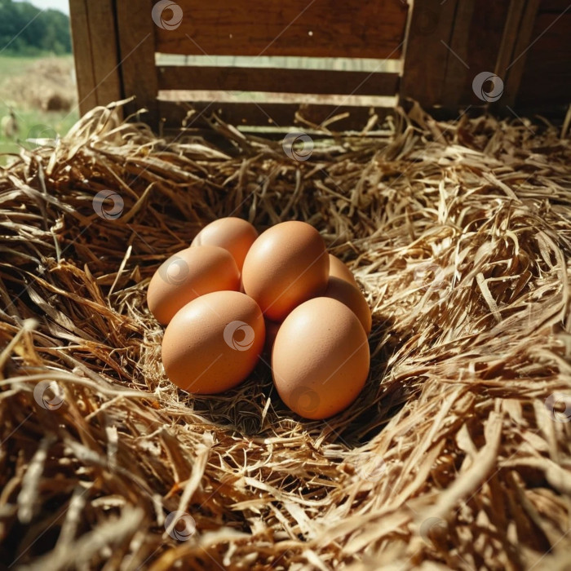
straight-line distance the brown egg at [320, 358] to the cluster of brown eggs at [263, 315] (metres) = 0.055
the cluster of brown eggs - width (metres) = 0.108
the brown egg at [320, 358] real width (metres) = 0.044
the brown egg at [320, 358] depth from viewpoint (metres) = 0.343
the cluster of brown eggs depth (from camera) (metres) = 0.388
